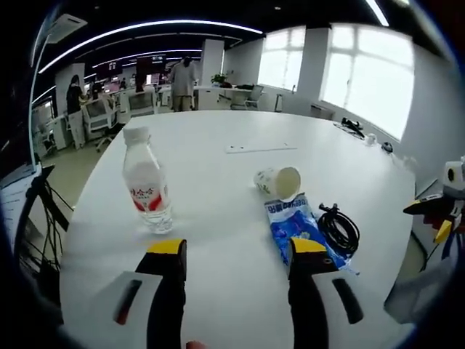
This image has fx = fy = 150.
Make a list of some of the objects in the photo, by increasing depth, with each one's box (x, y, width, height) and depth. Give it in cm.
- clear plastic water bottle: [123, 127, 49, 107], 15.4 cm
- coiled black cable: [318, 204, 42, 53], 22.8 cm
- blue snack bag: [264, 193, 85, 76], 23.6 cm
- white paper cup: [254, 167, 47, 35], 27.3 cm
- office chair: [121, 87, 37, 32], 164.8 cm
- office chair: [231, 85, 33, 26], 296.5 cm
- green potted plant: [211, 73, 16, 14], 315.0 cm

